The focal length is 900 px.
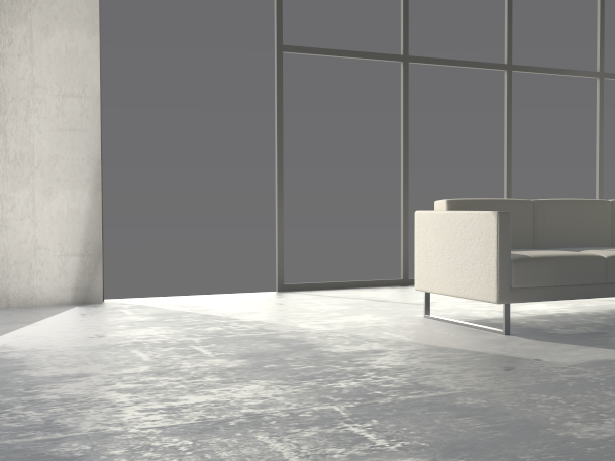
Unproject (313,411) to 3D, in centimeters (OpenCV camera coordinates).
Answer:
(2, 54, 268)

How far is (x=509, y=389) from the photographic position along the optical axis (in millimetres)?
2943

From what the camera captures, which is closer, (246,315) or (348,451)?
(348,451)

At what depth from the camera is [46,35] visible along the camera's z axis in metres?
5.67

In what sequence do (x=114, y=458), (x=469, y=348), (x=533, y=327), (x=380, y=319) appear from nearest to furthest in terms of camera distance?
(x=114, y=458), (x=469, y=348), (x=533, y=327), (x=380, y=319)

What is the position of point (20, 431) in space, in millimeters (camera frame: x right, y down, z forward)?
(-780, 549, 2500)

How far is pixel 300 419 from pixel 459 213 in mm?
2132

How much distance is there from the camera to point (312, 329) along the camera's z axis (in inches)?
176

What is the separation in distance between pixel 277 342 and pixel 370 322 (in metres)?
0.82

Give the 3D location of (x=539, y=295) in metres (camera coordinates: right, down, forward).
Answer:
(1.12, 0.31, 4.26)

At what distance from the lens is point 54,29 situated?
5.68 meters

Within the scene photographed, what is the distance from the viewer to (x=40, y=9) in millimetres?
5649

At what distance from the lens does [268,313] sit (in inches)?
204

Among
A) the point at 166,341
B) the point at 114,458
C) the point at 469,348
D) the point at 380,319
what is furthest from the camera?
the point at 380,319

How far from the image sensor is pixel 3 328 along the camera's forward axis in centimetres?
464

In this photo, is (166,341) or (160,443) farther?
(166,341)

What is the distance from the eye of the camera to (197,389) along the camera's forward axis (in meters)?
3.02

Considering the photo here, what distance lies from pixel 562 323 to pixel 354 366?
1654 mm

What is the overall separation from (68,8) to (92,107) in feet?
2.04

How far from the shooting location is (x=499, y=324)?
4.59 meters

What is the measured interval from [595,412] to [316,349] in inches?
58.2

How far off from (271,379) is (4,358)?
3.98 feet

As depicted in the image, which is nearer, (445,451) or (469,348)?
(445,451)
